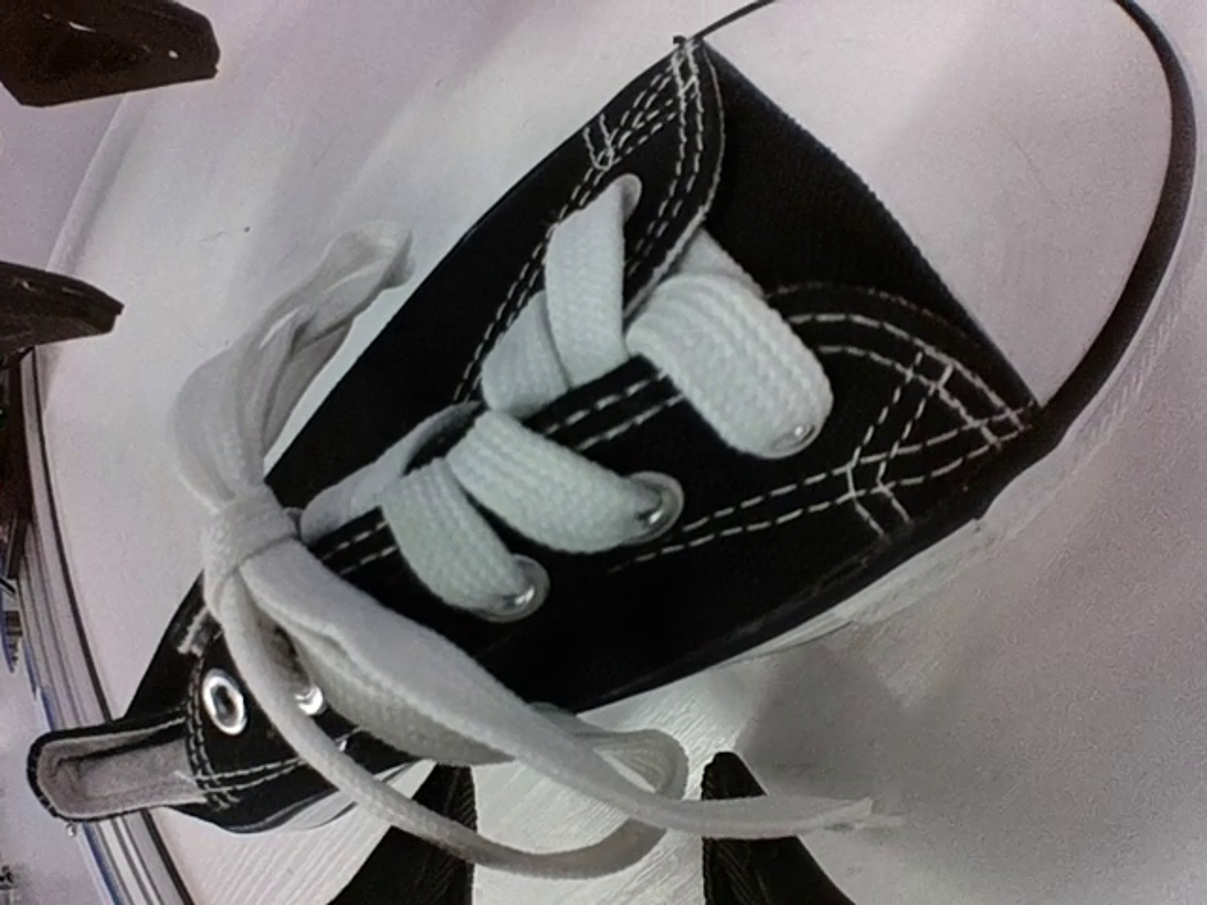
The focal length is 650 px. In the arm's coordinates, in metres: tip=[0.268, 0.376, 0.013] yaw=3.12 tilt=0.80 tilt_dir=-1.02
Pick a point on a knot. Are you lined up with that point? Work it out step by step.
Knot: pixel (249, 526)
Going straight down, the gripper lands at: (603, 778)
Gap right in the image ≈ -0.017 m
Gap up in the image ≈ 0.037 m
Image right, in the arm's axes = (cos(yaw), sin(yaw)) = (cos(3.12), sin(3.12)) = (-1.000, 0.022)
Image up, in the arm's axes = (-sin(yaw), cos(yaw)) = (-0.022, -1.000)
Move = gap right × image right + gap up × image up = -0.017 × (-1.000, 0.022) + 0.037 × (-0.022, -1.000) = (0.016, -0.037) m
Target = tip + move = (0.268, 0.376) + (0.016, -0.037) = (0.284, 0.339) m
Length of the move = √(0.016² + (-0.037)²) = 0.040 m
Lined up (within 0.02 m)? 0.040 ≥ 0.02, so no
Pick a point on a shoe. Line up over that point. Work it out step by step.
Shoe: pixel (727, 391)
Going straight down, the gripper lands at: (603, 778)
Gap right in the image ≈ 0.033 m
Gap up in the image ≈ 0.048 m
Image right, in the arm's axes = (cos(yaw), sin(yaw)) = (cos(3.12), sin(3.12)) = (-1.000, 0.022)
Image up, in the arm's axes = (-sin(yaw), cos(yaw)) = (-0.022, -1.000)
Move = gap right × image right + gap up × image up = 0.033 × (-1.000, 0.022) + 0.048 × (-0.022, -1.000) = (-0.034, -0.047) m
Target = tip + move = (0.268, 0.376) + (-0.034, -0.047) = (0.234, 0.329) m
Length of the move = √((-0.034)² + (-0.047)²) = 0.058 m
Lined up already (within 0.02 m)? 0.058 ≥ 0.02, so no
